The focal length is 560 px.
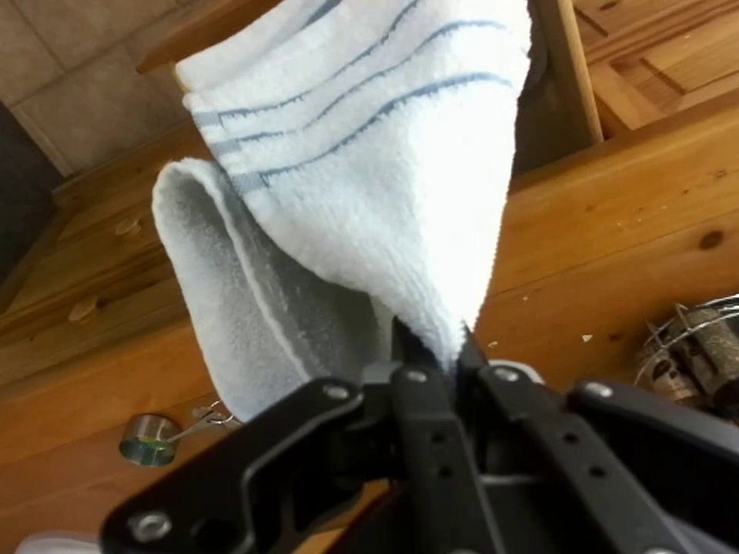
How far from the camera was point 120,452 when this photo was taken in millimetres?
595

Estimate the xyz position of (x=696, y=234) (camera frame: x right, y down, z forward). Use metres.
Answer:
(0.263, -0.034, 0.477)

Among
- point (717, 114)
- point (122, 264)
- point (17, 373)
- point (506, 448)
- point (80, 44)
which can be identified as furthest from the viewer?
point (80, 44)

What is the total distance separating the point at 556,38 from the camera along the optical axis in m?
0.547

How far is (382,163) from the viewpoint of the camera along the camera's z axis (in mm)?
157

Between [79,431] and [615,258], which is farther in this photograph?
[79,431]

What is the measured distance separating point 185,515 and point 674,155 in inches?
17.67

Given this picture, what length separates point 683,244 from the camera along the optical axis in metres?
0.483

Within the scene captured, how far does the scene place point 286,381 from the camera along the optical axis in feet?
0.628

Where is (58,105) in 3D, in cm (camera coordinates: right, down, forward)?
(-71.9, -39.9, 126.4)

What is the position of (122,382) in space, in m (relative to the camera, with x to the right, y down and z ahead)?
(-0.255, 0.108, 0.564)

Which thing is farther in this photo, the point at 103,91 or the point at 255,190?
the point at 103,91

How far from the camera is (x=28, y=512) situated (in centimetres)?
71.4

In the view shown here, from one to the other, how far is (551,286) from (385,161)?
0.384 m

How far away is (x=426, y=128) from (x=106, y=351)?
508 mm

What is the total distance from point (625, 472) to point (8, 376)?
2.768 feet

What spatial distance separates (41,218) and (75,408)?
103.2 cm

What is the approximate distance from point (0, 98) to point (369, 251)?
1.445 m

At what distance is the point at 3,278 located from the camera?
4.988 feet

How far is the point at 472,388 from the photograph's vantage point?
5.25 inches

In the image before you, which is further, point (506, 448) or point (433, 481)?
point (506, 448)

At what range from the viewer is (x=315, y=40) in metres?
0.179

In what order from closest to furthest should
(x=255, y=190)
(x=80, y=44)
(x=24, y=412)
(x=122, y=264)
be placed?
(x=255, y=190)
(x=24, y=412)
(x=122, y=264)
(x=80, y=44)
